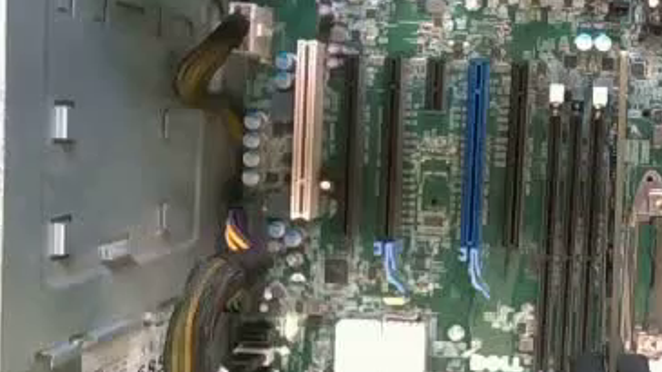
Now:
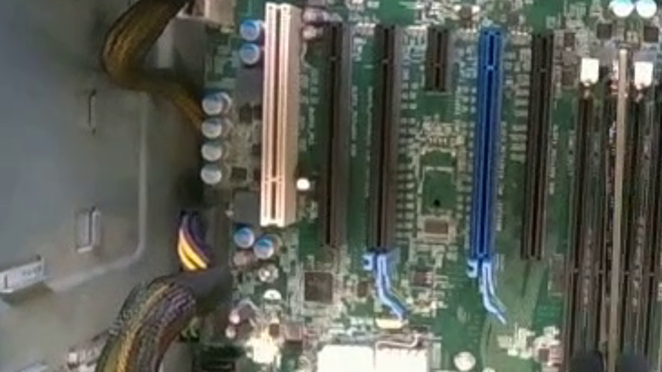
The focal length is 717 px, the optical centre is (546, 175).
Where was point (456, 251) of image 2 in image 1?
[449, 241]
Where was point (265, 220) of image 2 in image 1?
[294, 214]
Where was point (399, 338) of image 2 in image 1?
[402, 313]
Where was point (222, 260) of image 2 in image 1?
[260, 246]
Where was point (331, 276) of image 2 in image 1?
[346, 262]
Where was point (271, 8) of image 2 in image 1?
[301, 44]
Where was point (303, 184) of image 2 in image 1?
[325, 185]
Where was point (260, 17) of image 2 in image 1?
[292, 51]
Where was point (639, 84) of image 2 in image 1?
[597, 104]
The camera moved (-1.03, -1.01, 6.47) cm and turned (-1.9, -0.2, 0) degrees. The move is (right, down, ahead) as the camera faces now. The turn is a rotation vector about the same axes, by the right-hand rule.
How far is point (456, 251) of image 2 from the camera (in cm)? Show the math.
Same point in image 1: (449, 241)
Lens distortion: small
Corrected for the turn = (449, 241) rotated by (1.9, 0.2, 0) degrees = (452, 217)
Parallax in y = 217 - 251 = -34 px
Pixels from centre = 217 - 175 = 42 px
Depth = (focal length * move down - pixels from centre * move ahead) / parallax = (717 * (-1.01) - 42 * 6.47) / (-34) = (-724.17 - 271.74) / (-34) = -995.91 / (-34) = 29.3 cm
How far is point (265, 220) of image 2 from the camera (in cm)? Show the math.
Same point in image 1: (294, 214)
Lens distortion: small
Corrected for the turn = (294, 214) rotated by (1.9, 0.2, 0) degrees = (297, 190)
Parallax in x = 297 - 265 = 32 px
Pixels from centre = 297 - 546 = -249 px
Depth = (focal length * move right - pixels from centre * move ahead) / parallax = (717 * (-1.03) - (-249) * 6.47) / 32 = (-738.51 - (-1611.03)) / 32 = 872.52 / 32 = 27.3 cm
